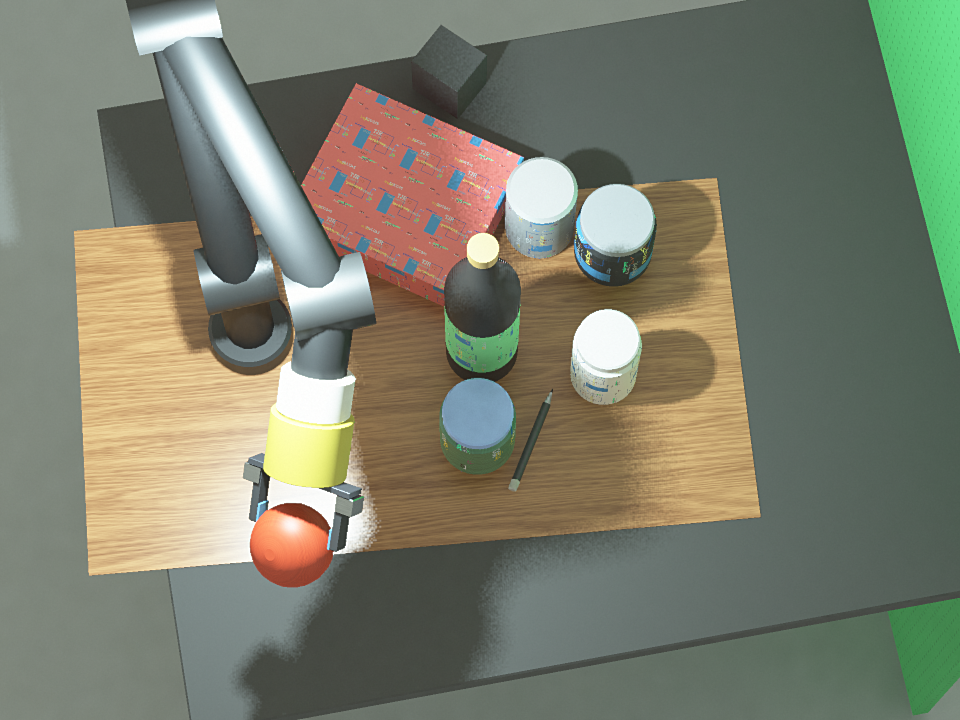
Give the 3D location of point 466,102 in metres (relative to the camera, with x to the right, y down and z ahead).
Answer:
(-0.015, -0.279, 2.790)

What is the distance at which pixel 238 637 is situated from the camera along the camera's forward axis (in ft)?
8.588

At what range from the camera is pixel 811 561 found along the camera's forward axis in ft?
8.677

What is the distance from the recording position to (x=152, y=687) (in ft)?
10.806

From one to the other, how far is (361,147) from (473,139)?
0.119 meters

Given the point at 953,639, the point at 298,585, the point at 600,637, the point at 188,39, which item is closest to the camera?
the point at 188,39

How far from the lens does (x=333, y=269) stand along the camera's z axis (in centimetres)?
227.2

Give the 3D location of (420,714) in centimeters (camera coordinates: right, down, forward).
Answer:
(-7.6, 45.3, 328.3)

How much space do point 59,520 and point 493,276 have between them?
3.590 feet

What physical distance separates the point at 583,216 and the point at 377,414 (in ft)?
0.981

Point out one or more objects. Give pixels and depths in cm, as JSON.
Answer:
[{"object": "jar", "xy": [605, 357], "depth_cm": 258.9}, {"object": "pen", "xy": [530, 443], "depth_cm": 267.4}]

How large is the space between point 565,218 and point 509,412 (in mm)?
219

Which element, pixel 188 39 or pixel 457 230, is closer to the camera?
pixel 188 39

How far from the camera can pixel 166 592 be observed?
3333 millimetres

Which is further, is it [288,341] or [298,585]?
[288,341]

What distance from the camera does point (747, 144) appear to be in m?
2.792

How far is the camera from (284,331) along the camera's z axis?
2684 mm

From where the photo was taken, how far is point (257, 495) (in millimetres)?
2375
